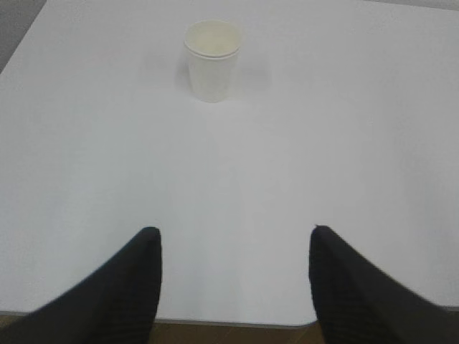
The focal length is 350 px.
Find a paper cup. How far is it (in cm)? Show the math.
Pixel: (212, 41)
Endpoints: (199, 98), (217, 20)
Size in the image = sqrt((217 - 199)^2 + (98 - 20)^2) = 80 px
Actual size: about 10.3 cm
Distance = focal length * actual size / size in the image = 350 * 10.3 / 80 = 45.1 cm
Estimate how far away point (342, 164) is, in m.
0.452
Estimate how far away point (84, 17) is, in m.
0.587
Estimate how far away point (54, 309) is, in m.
0.076
